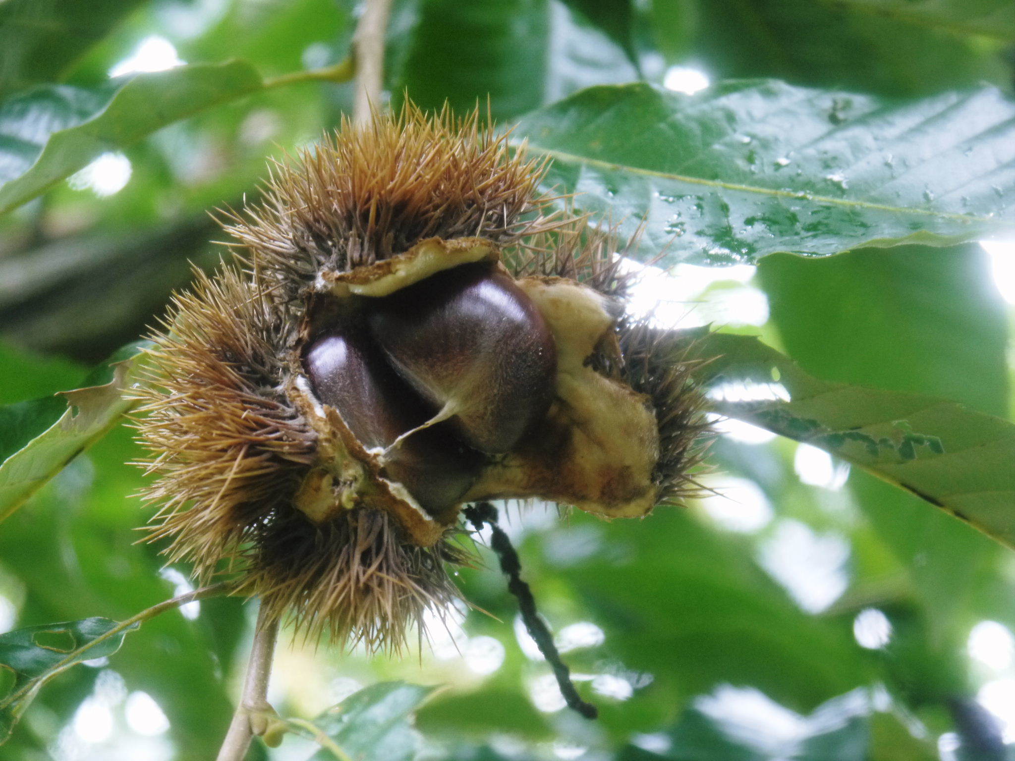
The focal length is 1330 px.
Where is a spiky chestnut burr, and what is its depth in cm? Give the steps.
Pixel: (402, 378)
Opposite edges: (150, 500), (617, 265)
Apparent size = √((617 − 150)² + (500 − 265)²) = 523 px
Real size ≈ 7.7 cm
Depth = focal length × real size / apparent size = 1330 × 7.7 / 523 = 19.6 cm
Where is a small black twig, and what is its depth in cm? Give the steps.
Pixel: (528, 604)
Opposite edges: (477, 502), (587, 717)
Apparent size = √((587 − 477)² + (717 − 502)²) = 242 px
Real size ≈ 4.0 cm
Depth = focal length × real size / apparent size = 1330 × 4.0 / 242 = 22.0 cm
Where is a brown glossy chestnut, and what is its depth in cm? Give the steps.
Pixel: (391, 417)
Opposite edges: (318, 336), (460, 498)
Apparent size = √((460 − 318)² + (498 − 336)²) = 215 px
Real size ≈ 3.2 cm
Depth = focal length × real size / apparent size = 1330 × 3.2 / 215 = 19.8 cm
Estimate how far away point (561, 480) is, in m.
0.205
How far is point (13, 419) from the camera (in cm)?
23.7
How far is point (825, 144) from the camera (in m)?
0.234
